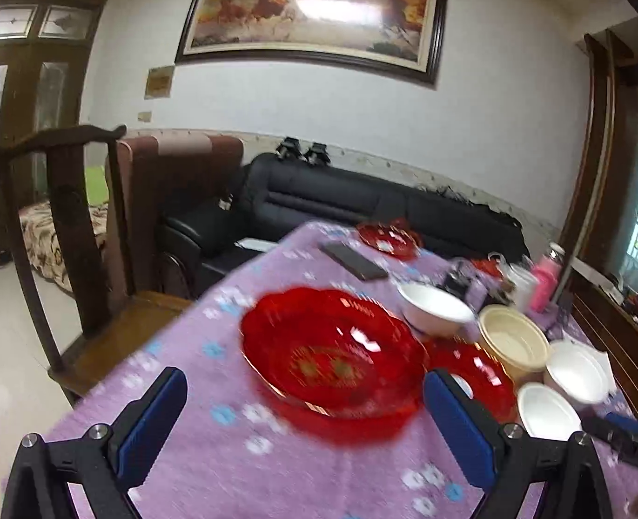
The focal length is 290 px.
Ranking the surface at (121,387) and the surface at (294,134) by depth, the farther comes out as the surface at (294,134).
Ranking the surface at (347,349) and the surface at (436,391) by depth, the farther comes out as the surface at (347,349).
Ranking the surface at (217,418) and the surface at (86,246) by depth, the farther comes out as the surface at (86,246).
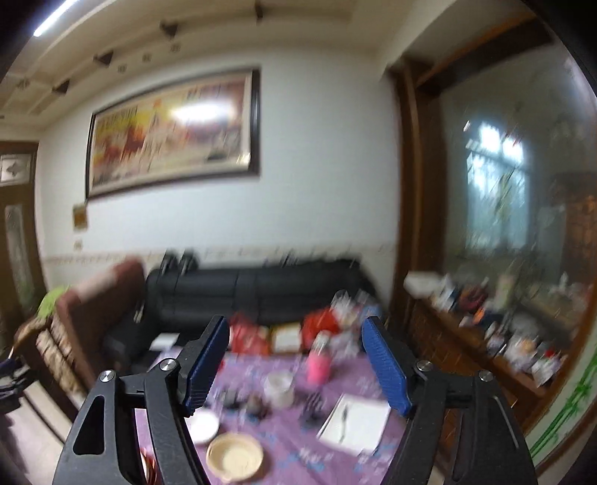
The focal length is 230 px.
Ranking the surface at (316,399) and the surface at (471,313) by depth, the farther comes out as the surface at (471,313).
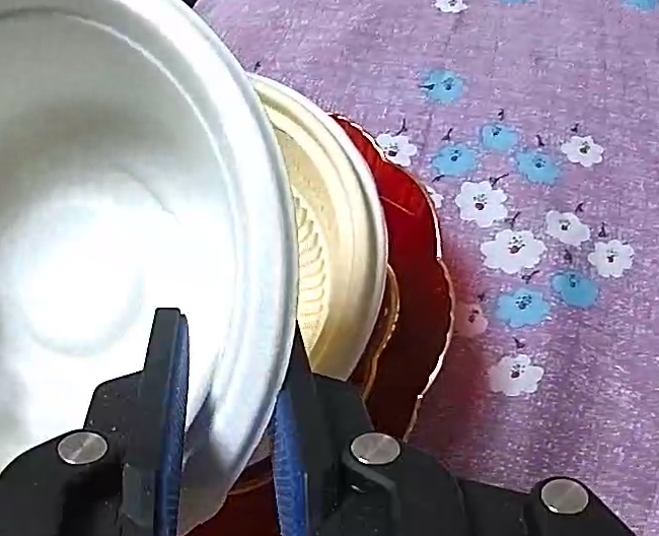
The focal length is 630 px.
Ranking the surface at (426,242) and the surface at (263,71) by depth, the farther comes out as the surface at (263,71).
